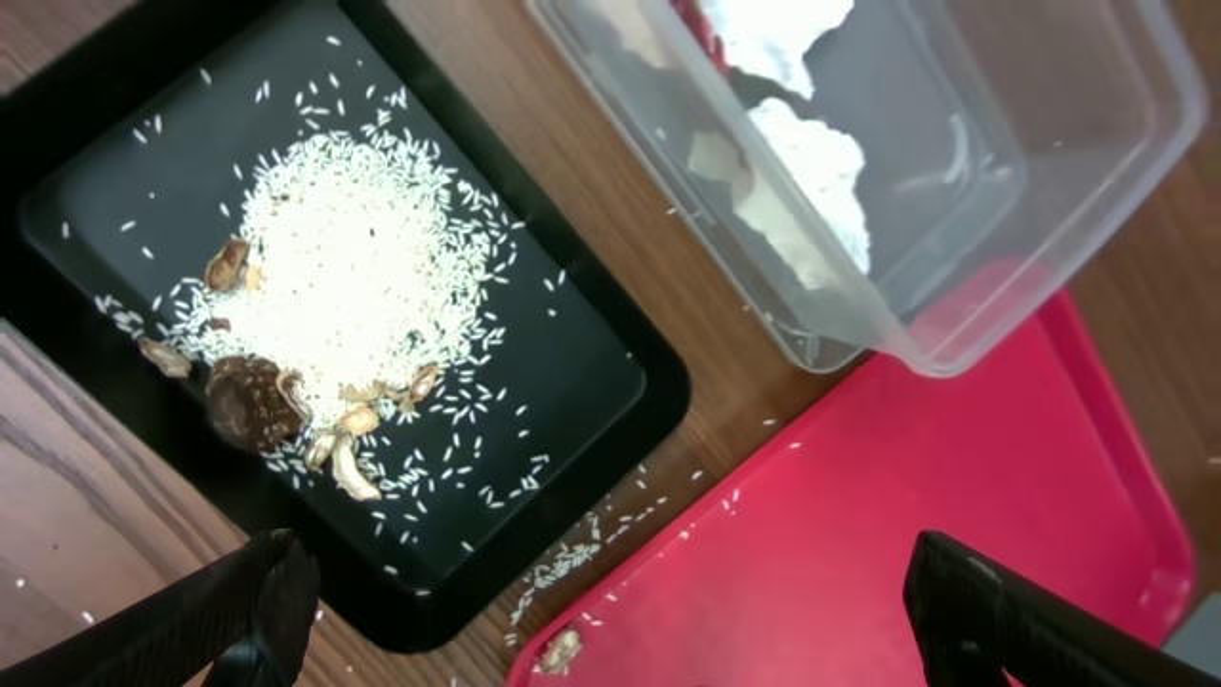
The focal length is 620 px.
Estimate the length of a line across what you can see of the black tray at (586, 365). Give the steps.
Physical span ≈ 27.3 cm
Edge pixels: (84, 44), (548, 543)
Span in pixels = sqrt((548 - 84)^2 + (543 - 44)^2) = 681 px
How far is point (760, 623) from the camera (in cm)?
35.9
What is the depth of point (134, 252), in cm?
26.8
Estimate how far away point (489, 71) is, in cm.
29.7
